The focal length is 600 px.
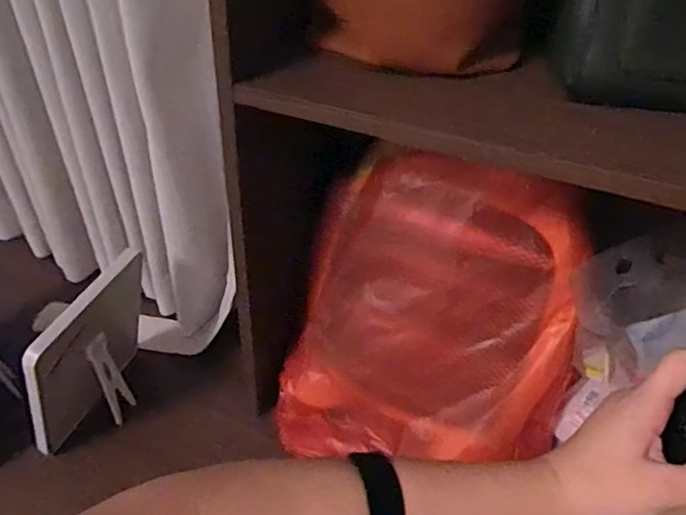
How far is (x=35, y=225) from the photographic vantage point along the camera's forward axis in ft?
3.145

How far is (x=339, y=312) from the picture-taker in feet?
2.350

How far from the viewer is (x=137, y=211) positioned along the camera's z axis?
2.693 feet

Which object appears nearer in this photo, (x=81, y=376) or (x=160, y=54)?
(x=160, y=54)

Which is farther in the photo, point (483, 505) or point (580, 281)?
point (580, 281)

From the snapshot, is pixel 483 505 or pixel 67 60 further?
pixel 67 60

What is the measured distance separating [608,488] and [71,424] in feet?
2.129

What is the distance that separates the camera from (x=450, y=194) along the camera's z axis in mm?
629

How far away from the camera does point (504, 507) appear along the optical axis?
355mm

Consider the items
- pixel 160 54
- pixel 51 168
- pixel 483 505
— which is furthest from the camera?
pixel 51 168

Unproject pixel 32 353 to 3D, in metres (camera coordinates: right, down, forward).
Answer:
(-0.318, 0.098, 0.597)

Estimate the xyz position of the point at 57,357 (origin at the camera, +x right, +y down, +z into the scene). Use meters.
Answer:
(-0.321, 0.113, 0.658)

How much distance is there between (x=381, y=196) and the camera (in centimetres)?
63.7

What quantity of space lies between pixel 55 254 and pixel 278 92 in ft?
2.077

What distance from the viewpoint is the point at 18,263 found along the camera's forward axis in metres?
0.998

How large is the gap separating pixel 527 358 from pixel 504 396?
0.170ft

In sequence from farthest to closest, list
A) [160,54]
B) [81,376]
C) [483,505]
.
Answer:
[81,376] > [160,54] > [483,505]

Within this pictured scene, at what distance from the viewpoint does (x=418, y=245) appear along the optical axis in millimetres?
645

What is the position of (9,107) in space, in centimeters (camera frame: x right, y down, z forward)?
(-43.1, -19.4, 75.2)

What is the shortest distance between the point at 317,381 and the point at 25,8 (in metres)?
0.562

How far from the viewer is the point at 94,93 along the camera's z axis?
0.697 meters

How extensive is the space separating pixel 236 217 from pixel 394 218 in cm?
16.5

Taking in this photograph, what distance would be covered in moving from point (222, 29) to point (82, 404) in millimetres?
518
